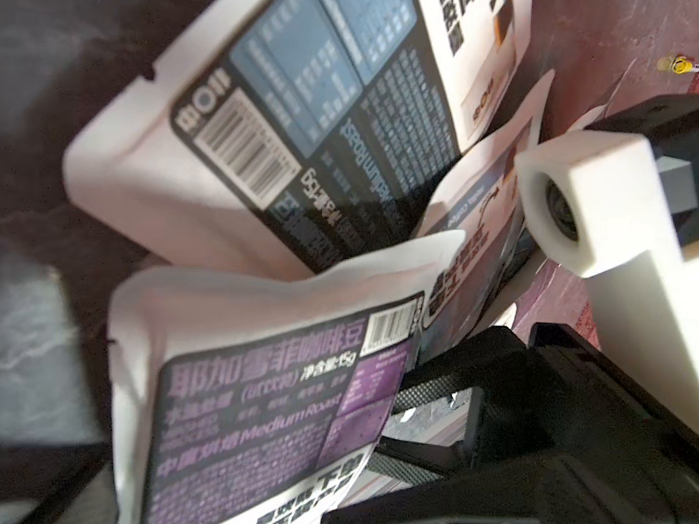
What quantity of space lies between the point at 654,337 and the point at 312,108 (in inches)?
4.61

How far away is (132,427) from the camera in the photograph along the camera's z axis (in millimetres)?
80

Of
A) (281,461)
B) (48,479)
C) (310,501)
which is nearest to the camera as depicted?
(48,479)

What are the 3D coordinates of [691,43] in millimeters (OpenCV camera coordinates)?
(356, -215, 467)

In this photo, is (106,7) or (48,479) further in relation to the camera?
(48,479)

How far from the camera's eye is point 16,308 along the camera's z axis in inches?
2.71

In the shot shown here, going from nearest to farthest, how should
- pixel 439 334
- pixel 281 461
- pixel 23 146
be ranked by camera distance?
pixel 23 146, pixel 281 461, pixel 439 334

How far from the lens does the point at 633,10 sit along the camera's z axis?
0.859ft

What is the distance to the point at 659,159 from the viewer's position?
116mm

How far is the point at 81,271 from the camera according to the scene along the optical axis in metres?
0.074

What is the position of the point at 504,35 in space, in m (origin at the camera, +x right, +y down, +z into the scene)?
(0.046, -0.063, 0.129)

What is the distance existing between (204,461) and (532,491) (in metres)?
0.081

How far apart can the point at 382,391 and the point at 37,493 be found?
3.48 inches

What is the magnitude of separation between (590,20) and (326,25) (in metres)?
0.192

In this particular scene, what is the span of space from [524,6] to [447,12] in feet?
0.168

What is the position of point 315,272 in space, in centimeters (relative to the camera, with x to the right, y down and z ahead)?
(-0.9, 0.2, 10.9)

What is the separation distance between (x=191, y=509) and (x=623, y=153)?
126 millimetres

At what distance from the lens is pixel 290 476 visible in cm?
12.3

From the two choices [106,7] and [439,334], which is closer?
[106,7]

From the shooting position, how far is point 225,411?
0.090 meters

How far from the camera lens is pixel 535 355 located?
170 millimetres

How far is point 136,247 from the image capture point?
0.262 feet
